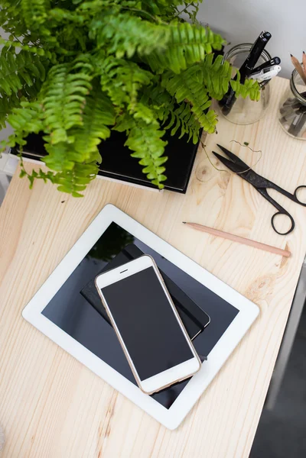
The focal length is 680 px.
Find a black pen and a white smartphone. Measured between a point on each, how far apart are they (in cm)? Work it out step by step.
Black pen: pixel (245, 69), depth ≈ 87.6 cm
White smartphone: pixel (147, 324), depth ≈ 87.7 cm
Offset in the image plane ≈ 35.4 cm
Depth offset = 87.7 - 87.6 = 0.1 cm
Distance = √(offset in the image plane² + depth offset²) = √(35.4² + 0.1²) = 35.4 cm
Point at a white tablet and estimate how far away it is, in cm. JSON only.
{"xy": [100, 337], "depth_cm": 88.5}
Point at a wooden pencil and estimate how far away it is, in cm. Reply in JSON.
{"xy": [239, 239], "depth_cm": 90.9}
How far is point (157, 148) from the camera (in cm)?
75.6
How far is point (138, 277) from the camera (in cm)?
89.3
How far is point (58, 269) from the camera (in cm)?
90.6
